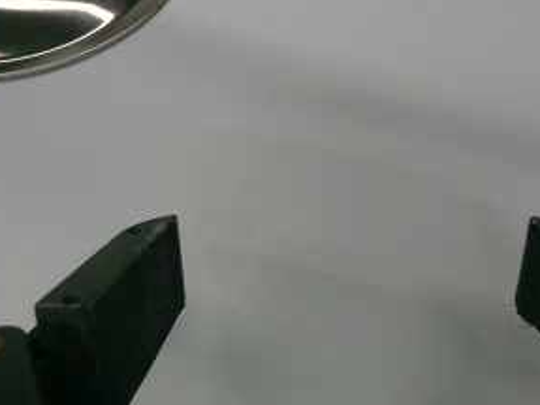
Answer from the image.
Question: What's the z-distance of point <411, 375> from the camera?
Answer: About 11.6 centimeters from the camera.

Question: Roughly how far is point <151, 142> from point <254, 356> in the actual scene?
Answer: I'd say 8.5 centimeters.

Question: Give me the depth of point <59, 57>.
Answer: It's 17.6 centimeters away.

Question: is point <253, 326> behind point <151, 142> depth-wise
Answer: nope

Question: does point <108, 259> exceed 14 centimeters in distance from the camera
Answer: nope

